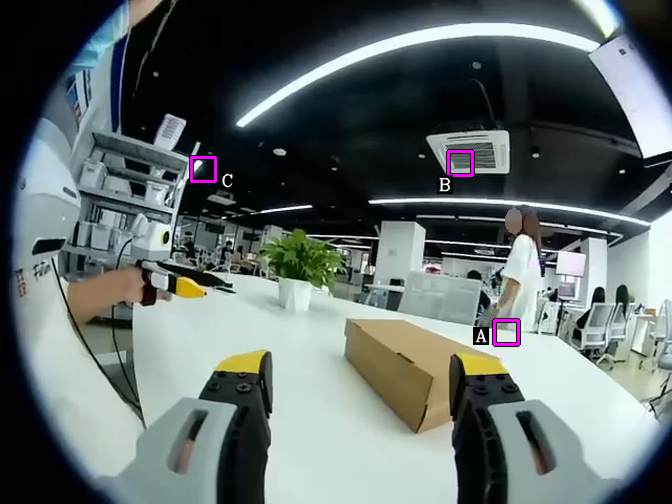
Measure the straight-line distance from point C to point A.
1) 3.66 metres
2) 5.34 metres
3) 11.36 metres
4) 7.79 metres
2) 5.34 metres

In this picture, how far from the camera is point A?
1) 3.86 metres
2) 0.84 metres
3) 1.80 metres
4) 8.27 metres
2) 0.84 metres

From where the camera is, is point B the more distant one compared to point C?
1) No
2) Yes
1) No

